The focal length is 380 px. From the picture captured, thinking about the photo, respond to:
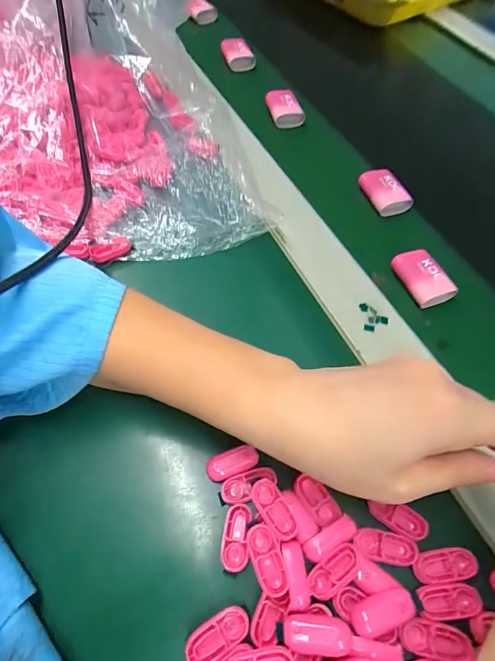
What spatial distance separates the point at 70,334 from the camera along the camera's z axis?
0.654ft

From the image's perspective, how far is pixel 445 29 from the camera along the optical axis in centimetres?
57.5

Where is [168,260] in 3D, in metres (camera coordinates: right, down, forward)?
(-0.068, -0.059, 0.321)

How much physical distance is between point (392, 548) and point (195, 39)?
2.192 feet

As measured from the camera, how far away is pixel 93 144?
0.35 meters

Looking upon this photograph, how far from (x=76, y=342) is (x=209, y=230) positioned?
17.4 centimetres

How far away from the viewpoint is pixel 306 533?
21.2cm

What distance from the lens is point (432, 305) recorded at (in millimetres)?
319

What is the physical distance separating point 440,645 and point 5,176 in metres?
0.43

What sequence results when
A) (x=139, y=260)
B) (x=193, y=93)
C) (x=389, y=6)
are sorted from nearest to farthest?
(x=139, y=260) < (x=193, y=93) < (x=389, y=6)

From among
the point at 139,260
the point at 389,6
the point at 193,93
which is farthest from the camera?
the point at 389,6

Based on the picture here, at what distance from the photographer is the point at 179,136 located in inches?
13.60

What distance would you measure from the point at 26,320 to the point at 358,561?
0.725 ft

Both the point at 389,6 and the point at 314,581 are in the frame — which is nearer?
the point at 314,581

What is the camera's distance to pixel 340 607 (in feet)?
0.64

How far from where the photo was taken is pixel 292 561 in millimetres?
207

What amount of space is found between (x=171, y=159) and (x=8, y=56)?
0.584 ft

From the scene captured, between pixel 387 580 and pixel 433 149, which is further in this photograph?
pixel 433 149

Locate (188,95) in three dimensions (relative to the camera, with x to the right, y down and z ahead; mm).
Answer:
(-54, -210, 344)

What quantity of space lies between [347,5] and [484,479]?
674 millimetres

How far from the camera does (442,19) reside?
0.57 metres

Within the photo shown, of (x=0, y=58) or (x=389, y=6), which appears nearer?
(x=0, y=58)

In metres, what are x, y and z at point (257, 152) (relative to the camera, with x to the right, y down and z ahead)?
(0.009, -0.174, 0.377)
